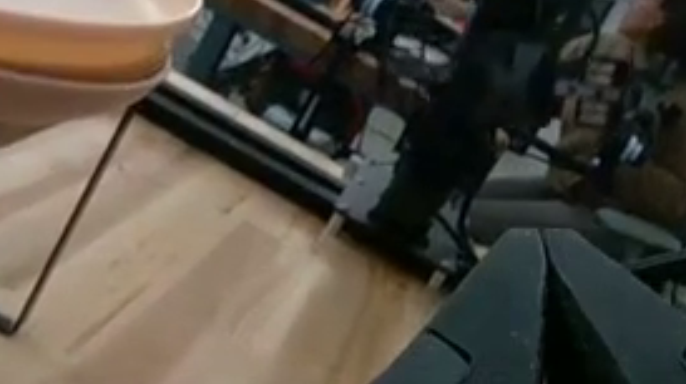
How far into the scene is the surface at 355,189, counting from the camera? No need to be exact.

31 in

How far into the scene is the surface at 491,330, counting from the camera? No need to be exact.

3 in

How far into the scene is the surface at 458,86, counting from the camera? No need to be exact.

23 in

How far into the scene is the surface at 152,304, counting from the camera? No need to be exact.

21 in

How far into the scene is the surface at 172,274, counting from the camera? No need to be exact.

22 in

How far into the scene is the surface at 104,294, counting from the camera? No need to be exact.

20 in

